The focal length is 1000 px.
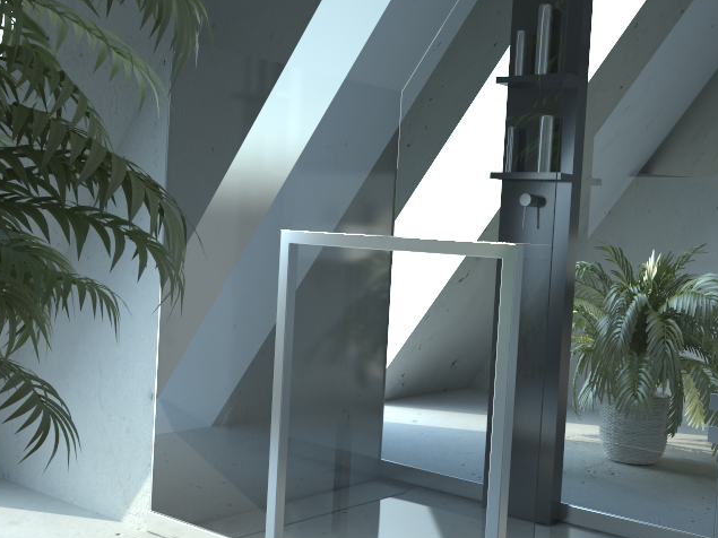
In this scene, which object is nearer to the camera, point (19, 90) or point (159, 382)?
point (19, 90)

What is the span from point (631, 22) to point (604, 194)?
0.52 m

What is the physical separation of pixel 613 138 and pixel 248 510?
1513 mm

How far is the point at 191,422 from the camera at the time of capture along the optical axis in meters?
2.70

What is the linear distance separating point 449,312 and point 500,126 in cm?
41

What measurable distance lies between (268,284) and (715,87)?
1371mm

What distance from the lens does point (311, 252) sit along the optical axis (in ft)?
7.92

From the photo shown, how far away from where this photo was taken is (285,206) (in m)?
2.47

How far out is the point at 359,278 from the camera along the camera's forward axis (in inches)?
91.1

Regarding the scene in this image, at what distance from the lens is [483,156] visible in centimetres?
209

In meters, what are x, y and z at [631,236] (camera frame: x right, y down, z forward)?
(0.81, -0.10, 2.95)

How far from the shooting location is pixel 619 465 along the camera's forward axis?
2.96 meters

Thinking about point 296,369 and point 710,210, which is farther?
point 710,210

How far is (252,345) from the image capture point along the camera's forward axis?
2.54 m

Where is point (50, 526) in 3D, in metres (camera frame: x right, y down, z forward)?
(-0.86, 0.72, 2.82)

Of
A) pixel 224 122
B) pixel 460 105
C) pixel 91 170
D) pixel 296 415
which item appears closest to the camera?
pixel 91 170

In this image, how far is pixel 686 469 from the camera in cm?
283

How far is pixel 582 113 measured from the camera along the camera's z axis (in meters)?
3.03

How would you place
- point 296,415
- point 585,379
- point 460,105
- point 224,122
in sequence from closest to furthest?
point 460,105 → point 296,415 → point 224,122 → point 585,379

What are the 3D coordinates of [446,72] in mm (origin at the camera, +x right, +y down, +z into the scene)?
(188, -423, 2158)

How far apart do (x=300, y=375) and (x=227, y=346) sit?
27 centimetres

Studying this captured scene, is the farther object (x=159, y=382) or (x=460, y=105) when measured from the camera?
(x=159, y=382)

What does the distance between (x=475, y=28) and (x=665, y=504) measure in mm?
1552
